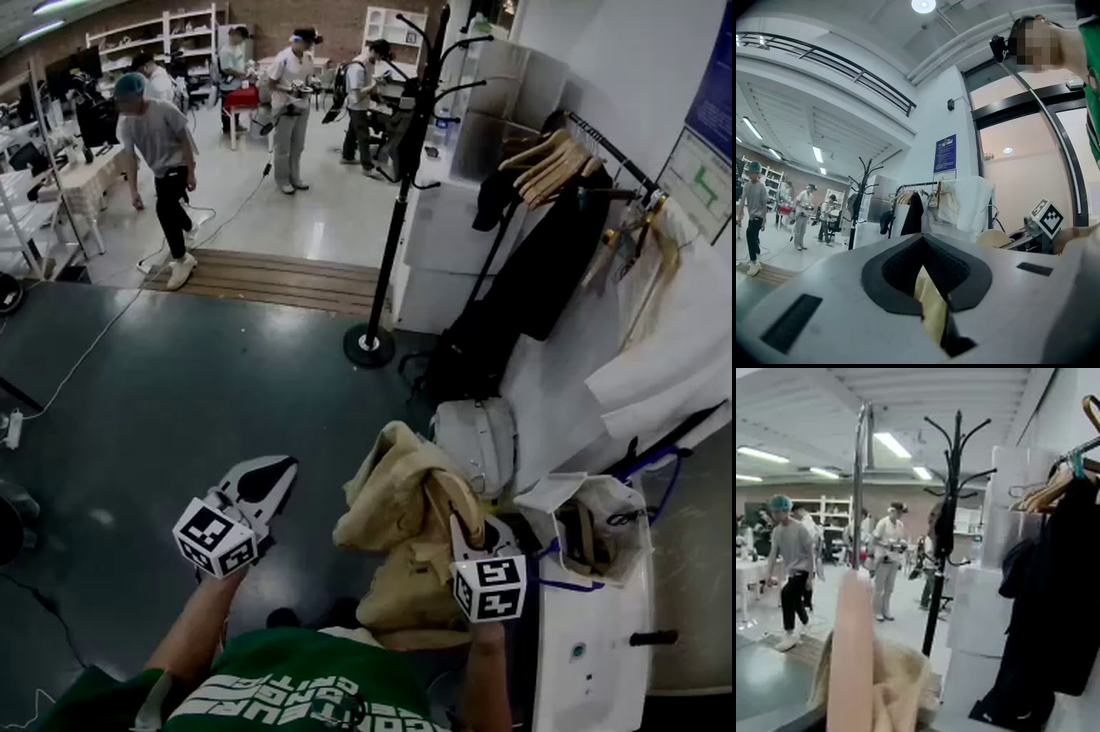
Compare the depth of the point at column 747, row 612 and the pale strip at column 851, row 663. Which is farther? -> the point at column 747, row 612
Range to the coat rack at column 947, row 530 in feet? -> 4.1 feet
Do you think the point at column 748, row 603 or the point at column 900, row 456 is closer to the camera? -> the point at column 748, row 603
